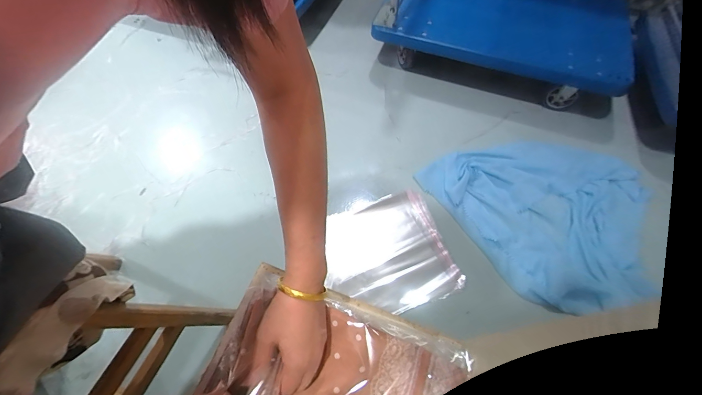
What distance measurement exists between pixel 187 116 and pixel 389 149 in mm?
723

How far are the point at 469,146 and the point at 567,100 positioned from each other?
1.080ft

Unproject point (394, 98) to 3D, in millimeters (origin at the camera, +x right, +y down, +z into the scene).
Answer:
(157, -361, 1110)

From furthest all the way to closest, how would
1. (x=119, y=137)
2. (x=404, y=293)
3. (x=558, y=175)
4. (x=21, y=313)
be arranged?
1. (x=119, y=137)
2. (x=558, y=175)
3. (x=404, y=293)
4. (x=21, y=313)

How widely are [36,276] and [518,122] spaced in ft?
3.81

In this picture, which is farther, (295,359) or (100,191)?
(100,191)

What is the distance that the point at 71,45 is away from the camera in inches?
6.17

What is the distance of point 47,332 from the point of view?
0.31m

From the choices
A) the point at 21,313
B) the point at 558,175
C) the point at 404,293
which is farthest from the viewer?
the point at 558,175

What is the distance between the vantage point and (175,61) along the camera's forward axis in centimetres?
113.3

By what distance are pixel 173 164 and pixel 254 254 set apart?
1.448ft

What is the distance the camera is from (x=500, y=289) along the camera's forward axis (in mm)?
754

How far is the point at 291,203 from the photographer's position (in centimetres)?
34.0

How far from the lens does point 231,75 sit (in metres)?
1.08

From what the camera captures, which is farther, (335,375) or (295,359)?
(335,375)

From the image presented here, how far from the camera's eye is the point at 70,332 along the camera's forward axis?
0.32 metres

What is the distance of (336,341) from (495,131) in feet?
2.83

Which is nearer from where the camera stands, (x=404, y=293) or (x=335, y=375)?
(x=335, y=375)

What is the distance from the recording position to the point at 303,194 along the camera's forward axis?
0.34m

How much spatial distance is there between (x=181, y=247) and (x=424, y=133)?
803 mm

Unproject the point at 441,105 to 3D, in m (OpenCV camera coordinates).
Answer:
(0.318, -0.326, 1.076)

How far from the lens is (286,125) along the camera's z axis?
32.7 cm

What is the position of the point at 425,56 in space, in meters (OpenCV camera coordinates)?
(0.270, -0.509, 1.105)
